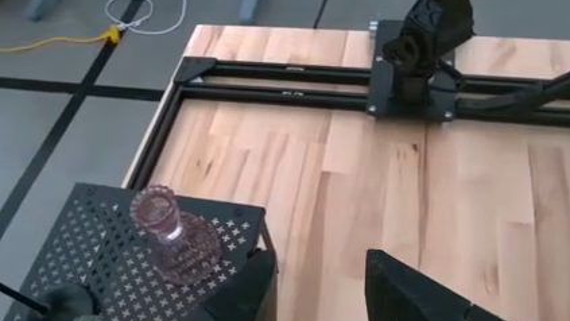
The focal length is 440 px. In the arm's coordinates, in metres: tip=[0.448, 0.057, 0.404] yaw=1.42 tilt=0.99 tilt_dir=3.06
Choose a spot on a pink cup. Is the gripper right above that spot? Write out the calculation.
Pink cup: pixel (174, 235)
Where the gripper would land: below the image
Gap right in the image ≈ -0.126 m
Gap up in the image ≈ 0.142 m
Image right, in the arm's axes = (cos(yaw), sin(yaw)) = (cos(1.42), sin(1.42)) = (0.150, 0.989)
Image up, in the arm's axes = (-sin(yaw), cos(yaw)) = (-0.989, 0.150)
Move = gap right × image right + gap up × image up = -0.126 × (0.150, 0.989) + 0.142 × (-0.989, 0.150) = (-0.159, -0.103) m
New position = tip + move = (0.448, 0.057) + (-0.159, -0.103) = (0.289, -0.046) m
Distance to move = √((-0.159)² + (-0.103)²) = 0.189 m
Lined up (within 0.02 m)? 0.189 ≥ 0.02, so no
